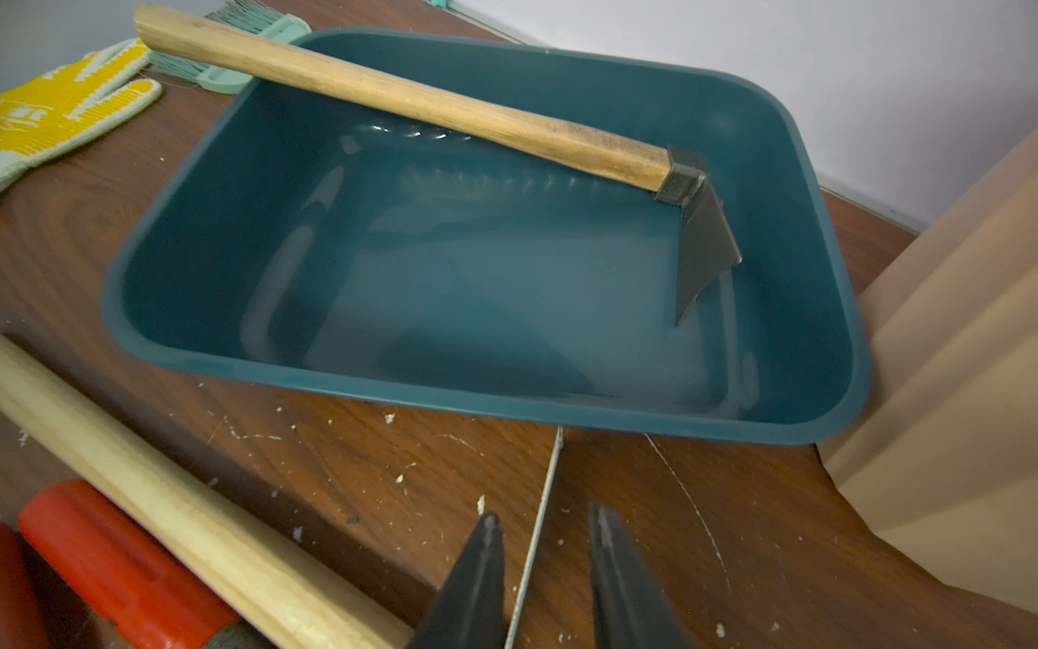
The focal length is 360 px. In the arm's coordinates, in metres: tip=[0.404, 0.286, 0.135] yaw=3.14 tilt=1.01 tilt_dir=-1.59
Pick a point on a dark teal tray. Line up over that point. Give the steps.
Dark teal tray: at (358, 253)
Where the gripper would land: (541, 550)
Gap right in the image ~ -0.135 m
Gap up in the image ~ 0.177 m
Image right, in the arm's axes = (cos(yaw), sin(yaw)) = (cos(3.14), sin(3.14)) = (-1.000, 0.002)
Image up, in the arm's axes = (-sin(yaw), cos(yaw)) = (-0.002, -1.000)
Move = gap right * image right + gap up * image up = -0.135 * (-1.000, 0.002) + 0.177 * (-0.002, -1.000) = (0.135, -0.177) m
Target = tip + move = (0.404, 0.286) + (0.135, -0.177) = (0.539, 0.109) m
Length of the move = sqrt(0.135**2 + (-0.177)**2) = 0.223 m
Lined up to begin with (within 0.02 m)? 0.223 >= 0.02, so no
